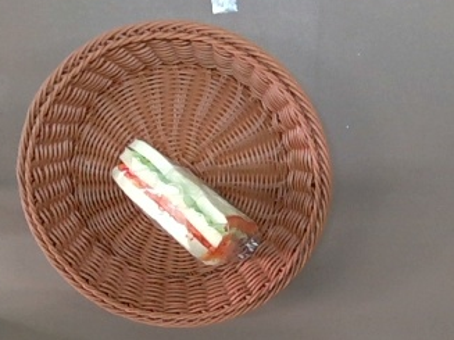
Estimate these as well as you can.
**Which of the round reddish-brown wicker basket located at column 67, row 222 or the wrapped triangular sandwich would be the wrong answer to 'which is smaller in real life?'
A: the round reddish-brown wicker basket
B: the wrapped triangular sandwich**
A: the round reddish-brown wicker basket

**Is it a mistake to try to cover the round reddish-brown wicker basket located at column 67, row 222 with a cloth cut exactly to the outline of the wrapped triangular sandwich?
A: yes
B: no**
A: yes

